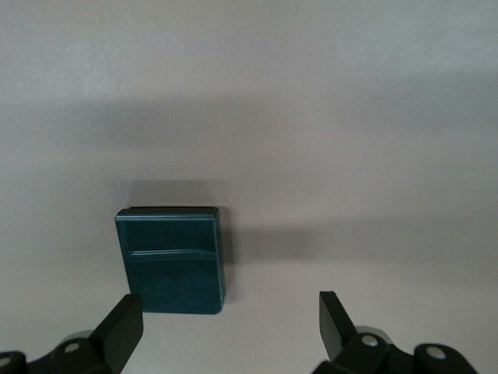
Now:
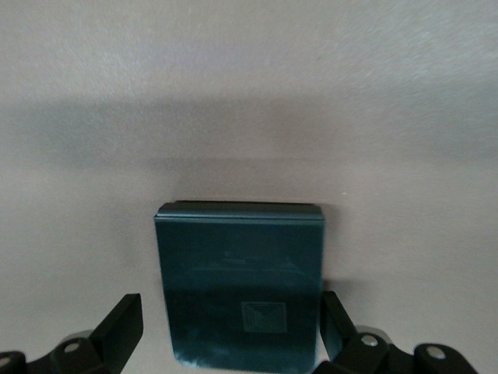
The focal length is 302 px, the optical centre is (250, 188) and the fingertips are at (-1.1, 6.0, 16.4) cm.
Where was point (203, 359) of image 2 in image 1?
[152, 306]
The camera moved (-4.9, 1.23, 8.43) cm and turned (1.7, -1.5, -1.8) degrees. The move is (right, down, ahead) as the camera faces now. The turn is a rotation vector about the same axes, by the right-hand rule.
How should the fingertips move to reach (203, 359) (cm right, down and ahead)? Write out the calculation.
In image 1: (152, 306)
Lens distortion: small
Corrected for the turn = (152, 306) rotated by (-1.7, 1.5, 1.8) degrees = (156, 312)
Disparity in x = 156 − 203 = -47 px
Pixels from centre = 156 − 250 = -94 px
Depth = (focal length × move right − pixels from centre × move ahead) / disparity = (302 × (-4.9) − (-94) × 8.43) / (-47) = (-1479.8 − (-792.42)) / (-47) = -687.38 / (-47) = 14.6 cm
Right of the camera = (x − centre x) × depth / focal length = (203 − 250) × 14.6 / 302 = -2.3 cm
Down from the camera = (y − centre y) × depth / focal length = (359 − 188) × 14.6 / 302 = 8.3 cm
Offset = (right, down, depth) − fingertips = (-2.3, 8.3, 14.6) − (-1.1, 6.0, 16.4) = (-1.2, 2.3, -1.8) cm
Between the fingers? no
